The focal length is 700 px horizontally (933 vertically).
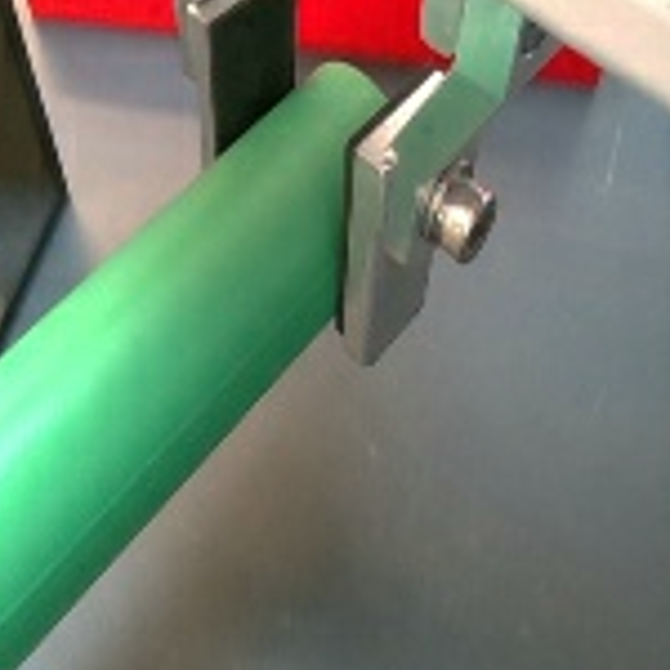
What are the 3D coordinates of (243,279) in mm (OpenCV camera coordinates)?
(-16, -7, 119)

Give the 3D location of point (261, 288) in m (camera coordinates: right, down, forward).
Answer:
(-0.013, -0.006, 0.121)

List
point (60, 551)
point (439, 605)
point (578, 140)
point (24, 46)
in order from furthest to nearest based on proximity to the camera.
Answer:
point (578, 140) > point (24, 46) > point (439, 605) > point (60, 551)

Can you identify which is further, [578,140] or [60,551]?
[578,140]

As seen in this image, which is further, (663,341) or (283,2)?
(663,341)

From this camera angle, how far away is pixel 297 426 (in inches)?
7.85

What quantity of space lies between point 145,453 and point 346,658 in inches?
3.20

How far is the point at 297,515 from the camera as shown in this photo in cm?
18.6

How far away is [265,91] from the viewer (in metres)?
0.141

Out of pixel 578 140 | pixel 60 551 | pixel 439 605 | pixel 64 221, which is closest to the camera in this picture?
pixel 60 551

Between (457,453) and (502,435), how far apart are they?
0.045 feet

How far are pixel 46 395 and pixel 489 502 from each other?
0.406ft

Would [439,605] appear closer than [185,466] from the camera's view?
No

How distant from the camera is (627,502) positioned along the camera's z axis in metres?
0.191

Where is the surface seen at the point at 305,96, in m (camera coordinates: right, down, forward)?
(-0.006, -0.034, 0.136)

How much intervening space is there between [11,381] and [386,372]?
0.400ft

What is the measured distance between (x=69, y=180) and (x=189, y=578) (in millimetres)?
126

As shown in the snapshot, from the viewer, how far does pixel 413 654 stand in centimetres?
17.0

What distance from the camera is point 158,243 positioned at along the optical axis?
118mm

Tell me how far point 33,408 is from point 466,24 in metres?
0.076

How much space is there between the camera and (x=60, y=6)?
0.284 m

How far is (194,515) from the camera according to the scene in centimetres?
18.6

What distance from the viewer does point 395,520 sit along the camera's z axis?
0.187m
